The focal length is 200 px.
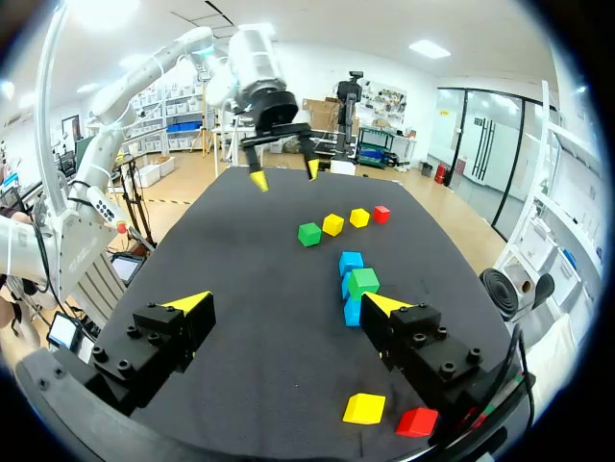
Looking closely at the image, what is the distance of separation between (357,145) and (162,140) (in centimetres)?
406.7

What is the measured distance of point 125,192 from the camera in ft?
3.649

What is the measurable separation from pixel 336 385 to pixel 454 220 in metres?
2.984

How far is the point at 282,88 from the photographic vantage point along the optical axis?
1.102 feet

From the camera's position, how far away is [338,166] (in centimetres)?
263.9

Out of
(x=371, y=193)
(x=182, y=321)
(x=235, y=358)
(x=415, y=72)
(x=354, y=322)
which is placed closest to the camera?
(x=182, y=321)

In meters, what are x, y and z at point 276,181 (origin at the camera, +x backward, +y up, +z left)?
(-0.622, 0.132, 0.056)

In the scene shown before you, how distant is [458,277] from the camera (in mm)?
307

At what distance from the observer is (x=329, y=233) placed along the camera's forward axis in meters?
0.408

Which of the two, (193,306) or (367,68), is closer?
(193,306)

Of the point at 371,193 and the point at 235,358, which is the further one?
the point at 371,193

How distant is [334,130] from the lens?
3641 mm

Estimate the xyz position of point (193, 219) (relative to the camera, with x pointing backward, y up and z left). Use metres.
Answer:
(-0.412, 0.009, 0.223)

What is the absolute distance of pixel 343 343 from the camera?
213mm

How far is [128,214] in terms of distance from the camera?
1.706 metres

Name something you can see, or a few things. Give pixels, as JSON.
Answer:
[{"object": "yellow cube", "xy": [366, 408]}]

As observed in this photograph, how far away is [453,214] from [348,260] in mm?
3096

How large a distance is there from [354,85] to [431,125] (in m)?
3.305
